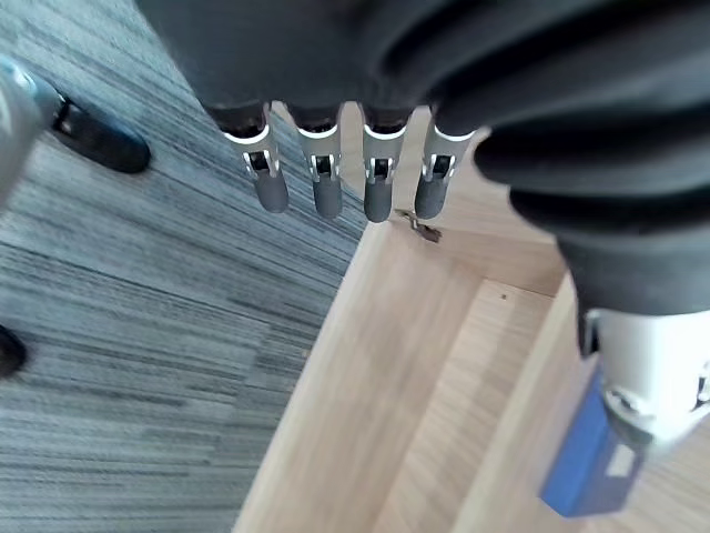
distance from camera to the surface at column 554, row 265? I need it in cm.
48.4 cm.
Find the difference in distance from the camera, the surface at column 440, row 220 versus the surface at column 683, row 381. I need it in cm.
46.0 cm.
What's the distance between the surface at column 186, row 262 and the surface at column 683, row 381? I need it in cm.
63.9 cm.
